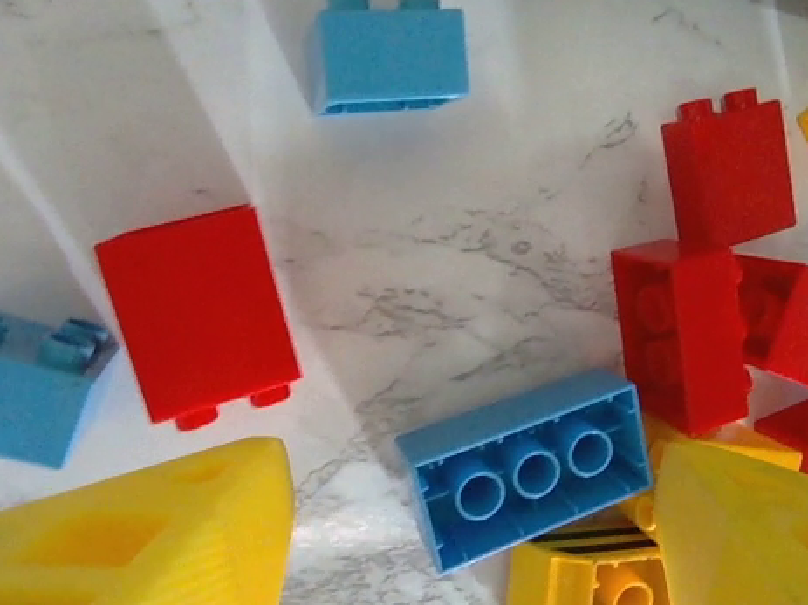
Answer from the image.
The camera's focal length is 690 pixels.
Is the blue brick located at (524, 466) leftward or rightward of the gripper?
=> I'd say right.
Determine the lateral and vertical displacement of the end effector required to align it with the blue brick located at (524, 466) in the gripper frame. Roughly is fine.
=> Go 1 cm right and 7 cm down.
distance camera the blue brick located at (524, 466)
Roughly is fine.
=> 18 cm from the camera.
